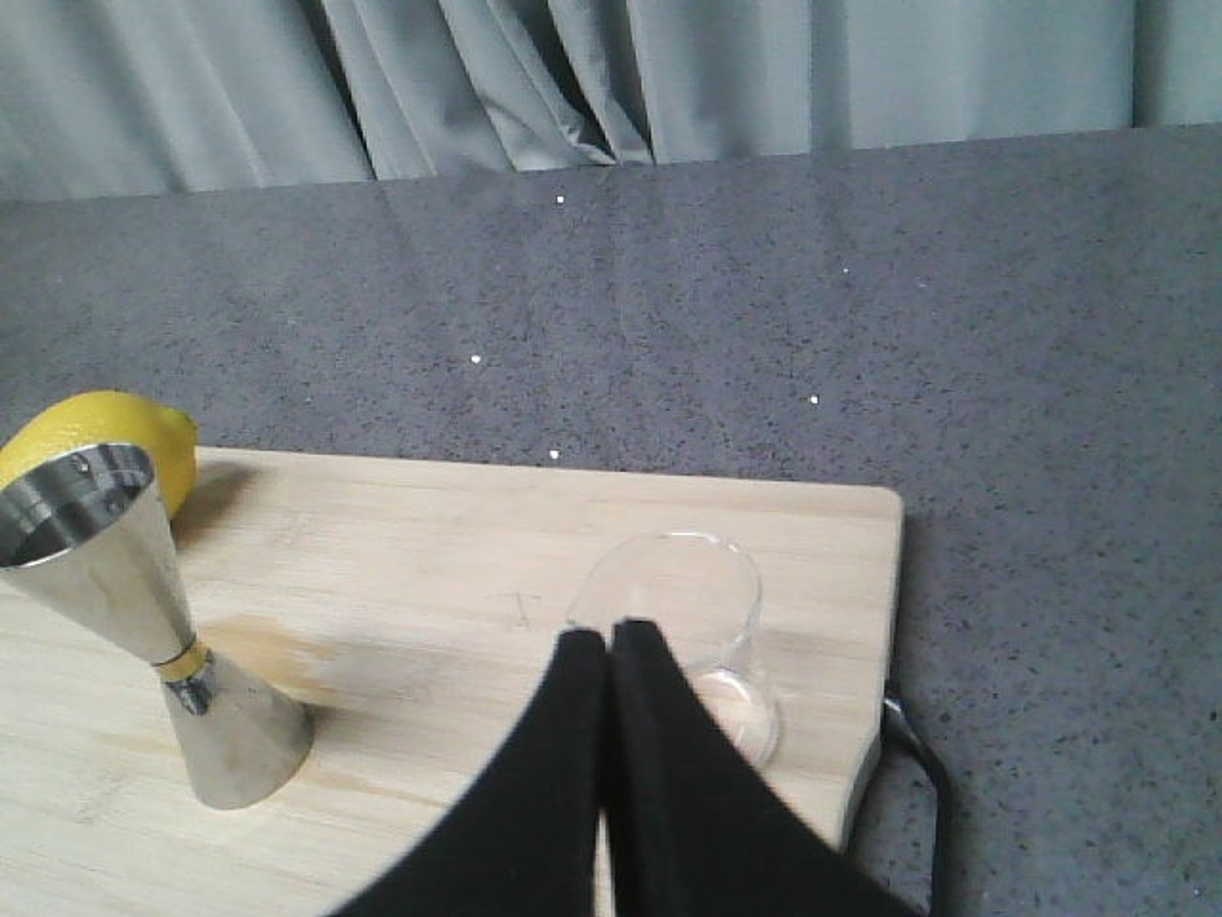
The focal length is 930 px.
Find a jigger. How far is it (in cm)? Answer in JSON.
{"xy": [86, 545], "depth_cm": 23.9}
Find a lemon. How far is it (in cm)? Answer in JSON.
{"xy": [86, 419], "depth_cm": 38.2}
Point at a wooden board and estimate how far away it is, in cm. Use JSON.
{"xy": [401, 593], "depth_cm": 36.1}
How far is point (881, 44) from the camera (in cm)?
59.0
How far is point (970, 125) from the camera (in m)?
0.587
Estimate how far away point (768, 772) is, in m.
0.273
